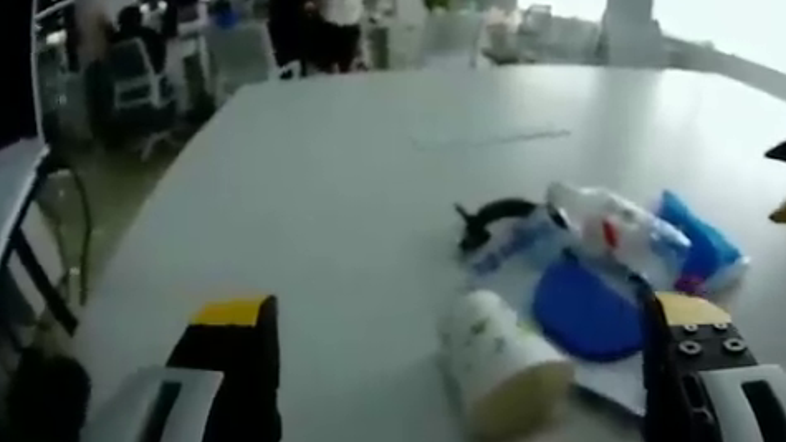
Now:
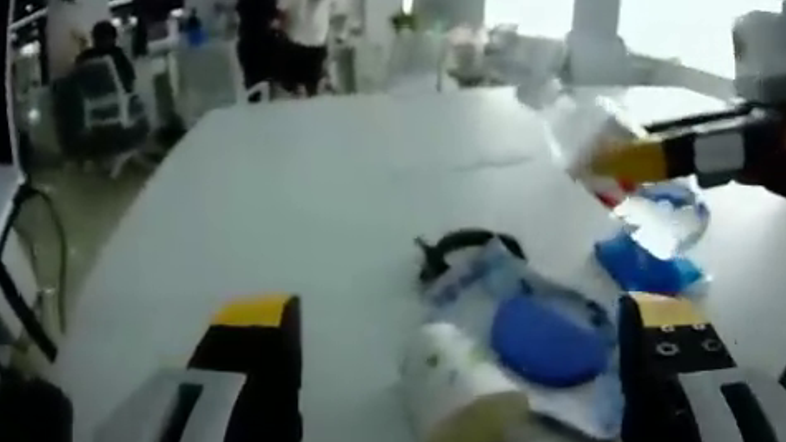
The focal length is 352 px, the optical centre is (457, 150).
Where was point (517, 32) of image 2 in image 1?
[550, 13]
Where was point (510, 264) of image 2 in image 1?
[553, 233]
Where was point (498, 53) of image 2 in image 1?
[532, 34]
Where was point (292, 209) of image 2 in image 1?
[328, 179]
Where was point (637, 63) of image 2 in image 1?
[671, 46]
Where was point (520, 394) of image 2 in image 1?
[566, 366]
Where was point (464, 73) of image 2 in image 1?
[497, 53]
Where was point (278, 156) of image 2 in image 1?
[314, 128]
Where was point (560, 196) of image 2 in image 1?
[599, 170]
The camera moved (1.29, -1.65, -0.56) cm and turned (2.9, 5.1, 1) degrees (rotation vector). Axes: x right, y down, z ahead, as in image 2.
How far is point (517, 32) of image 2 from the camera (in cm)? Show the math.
Match in image 1: (550, 13)
Lens distortion: too large to triangulate
Estimated depth ≈ 287.5 cm
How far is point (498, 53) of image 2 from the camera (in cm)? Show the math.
Match in image 1: (532, 34)
Lens distortion: small
Corrected for the turn = (532, 34) rotated by (-2.9, -5.1, -1) degrees = (497, 54)
Disparity in x = 497 - 498 = -1 px, too small to triangulate
Estimated depth ≈ 302.5 cm
